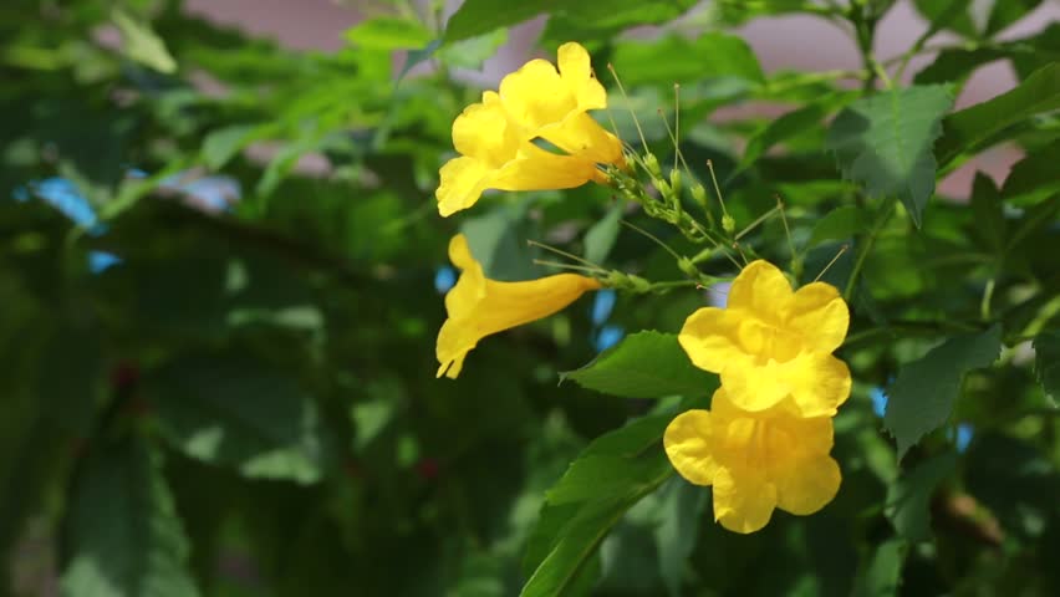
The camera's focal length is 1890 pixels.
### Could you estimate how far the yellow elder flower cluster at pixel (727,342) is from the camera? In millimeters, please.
452

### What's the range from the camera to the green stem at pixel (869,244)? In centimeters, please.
49.4

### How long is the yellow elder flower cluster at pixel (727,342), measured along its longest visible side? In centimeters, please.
12.7

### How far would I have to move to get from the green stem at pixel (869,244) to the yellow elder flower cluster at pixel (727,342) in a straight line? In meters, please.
0.064

